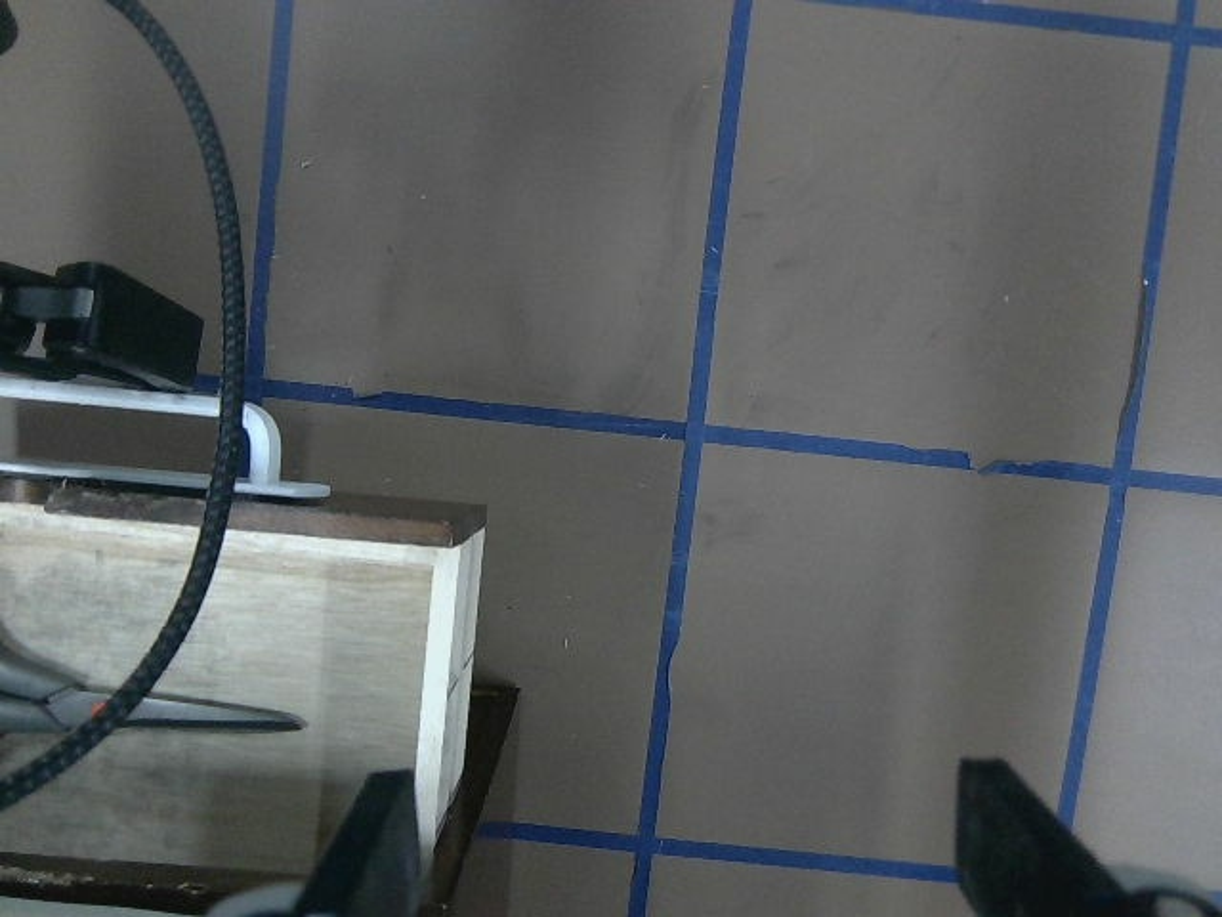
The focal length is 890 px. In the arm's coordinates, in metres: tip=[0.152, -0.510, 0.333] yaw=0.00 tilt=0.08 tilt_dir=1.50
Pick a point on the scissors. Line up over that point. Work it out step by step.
Scissors: pixel (44, 698)
Going straight down, the gripper lands at: (639, 550)
Gap right in the image ~ -0.256 m
Gap up in the image ~ -0.042 m
Image right, in the arm's axes = (cos(yaw), sin(yaw)) = (cos(0.00), sin(0.00)) = (1.000, 0.000)
Image up, in the arm's axes = (-sin(yaw), cos(yaw)) = (0.000, 1.000)
Move = gap right * image right + gap up * image up = -0.256 * (1.000, 0.000) + (-0.042) * (0.000, 1.000) = (-0.256, -0.042) m
New position = tip + move = (0.152, -0.510) + (-0.256, -0.042) = (-0.104, -0.552) m
Distance to move = sqrt((-0.256)**2 + (-0.042)**2) = 0.259 m
Lined up before the move (within 0.02 m)? 0.259 >= 0.02, so no
